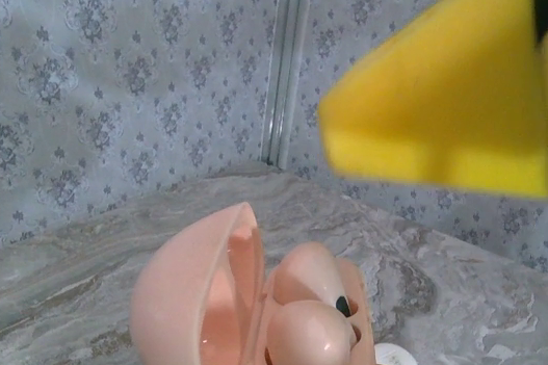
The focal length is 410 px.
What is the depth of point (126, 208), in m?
0.56
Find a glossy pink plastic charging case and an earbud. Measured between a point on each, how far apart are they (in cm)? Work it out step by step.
Glossy pink plastic charging case: pixel (204, 305), depth ≈ 5.6 cm
Earbud: pixel (308, 336), depth ≈ 5.7 cm
Difference in the image plane ≈ 1.5 cm
Depth difference = 5.7 − 5.6 = 0.1 cm
Distance = √(difference in the image plane² + depth difference²) = √(1.5² + 0.1²) = 1.5 cm
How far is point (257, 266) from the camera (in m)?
0.09
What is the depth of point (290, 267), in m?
0.08
